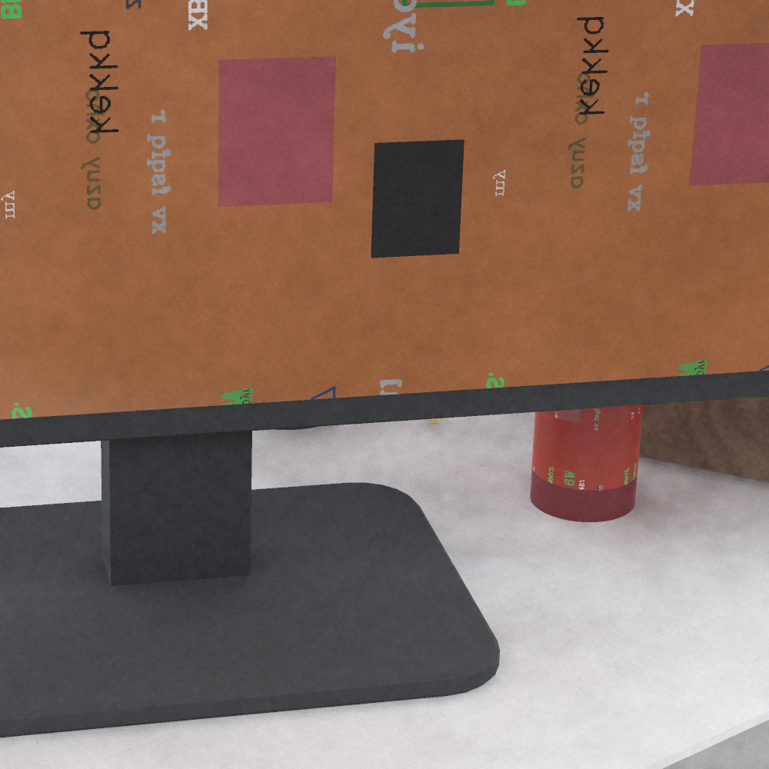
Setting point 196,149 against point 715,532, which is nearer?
point 196,149

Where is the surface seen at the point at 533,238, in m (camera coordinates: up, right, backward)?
(0.055, 0.056, -0.924)

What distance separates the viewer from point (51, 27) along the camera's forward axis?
2.787ft

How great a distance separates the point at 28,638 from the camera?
0.909 metres

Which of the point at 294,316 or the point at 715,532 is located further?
the point at 715,532

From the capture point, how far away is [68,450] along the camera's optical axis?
1090 mm

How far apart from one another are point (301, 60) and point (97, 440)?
0.532 feet

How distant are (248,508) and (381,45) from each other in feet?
0.627

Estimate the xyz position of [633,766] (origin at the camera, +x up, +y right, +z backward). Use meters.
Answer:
(-0.134, 0.087, -0.859)

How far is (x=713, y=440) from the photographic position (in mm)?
1082

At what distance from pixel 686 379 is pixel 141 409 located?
0.216 metres

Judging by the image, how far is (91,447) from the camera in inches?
43.04

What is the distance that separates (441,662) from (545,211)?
0.173 m

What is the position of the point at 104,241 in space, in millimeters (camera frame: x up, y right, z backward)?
(52, -101, -884)

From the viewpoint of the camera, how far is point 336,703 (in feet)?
2.912

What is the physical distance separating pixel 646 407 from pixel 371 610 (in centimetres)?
20.9

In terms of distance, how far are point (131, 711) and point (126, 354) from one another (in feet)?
0.433

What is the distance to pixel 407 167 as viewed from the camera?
901mm

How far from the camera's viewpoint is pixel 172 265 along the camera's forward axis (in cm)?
89.4

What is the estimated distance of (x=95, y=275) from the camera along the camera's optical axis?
2.915 ft
